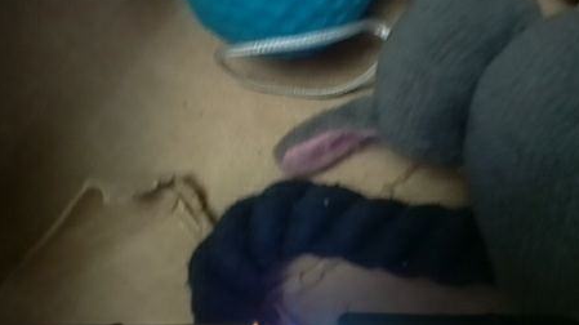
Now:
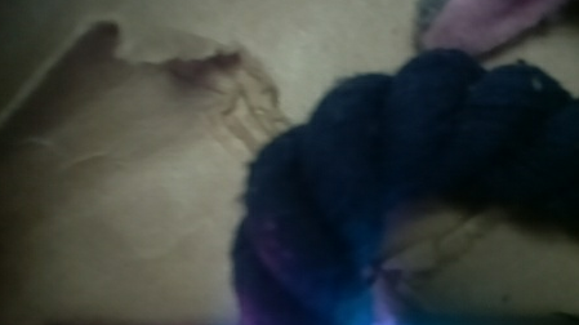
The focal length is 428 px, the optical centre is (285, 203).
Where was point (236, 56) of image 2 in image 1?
[181, 174]
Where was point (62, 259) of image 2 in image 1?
[95, 289]
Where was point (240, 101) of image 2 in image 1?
[185, 199]
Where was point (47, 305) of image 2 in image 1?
[88, 313]
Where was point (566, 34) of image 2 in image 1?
[371, 152]
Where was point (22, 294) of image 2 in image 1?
[75, 308]
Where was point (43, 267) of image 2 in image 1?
[85, 293]
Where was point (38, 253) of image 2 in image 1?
[81, 285]
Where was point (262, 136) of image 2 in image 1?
[199, 217]
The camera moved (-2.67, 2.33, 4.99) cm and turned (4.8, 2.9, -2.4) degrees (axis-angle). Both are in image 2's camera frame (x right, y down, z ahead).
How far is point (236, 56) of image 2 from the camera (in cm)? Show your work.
Match in image 1: (181, 174)
Lens distortion: small
With the camera's turn undone = (181, 174) rotated by (-4.8, -2.9, 2.4) degrees = (159, 205)
Parallax in y = 205 - 56 = 149 px
Pixels from centre = 205 - 203 = 2 px
Depth = (focal length × move down - pixels from centre × move ahead) / parallax = (428 × 2.33 - 2 × 4.99) / 149 = (997.24 - 9.98) / 149 = 987.26 / 149 = 6.6 cm
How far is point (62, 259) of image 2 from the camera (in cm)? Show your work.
Match in image 1: (95, 289)
Lens distortion: small
With the camera's turn undone = (95, 289) rotated by (-4.8, -2.9, 2.4) degrees = (60, 321)
Parallax in y = 321 - 259 = 62 px
Pixels from centre = 321 - 203 = 118 px
Depth = (focal length × move down - pixels from centre × move ahead) / parallax = (428 × 2.33 - 118 × 4.99) / 62 = (997.24 - 588.82) / 62 = 408.42 / 62 = 6.6 cm
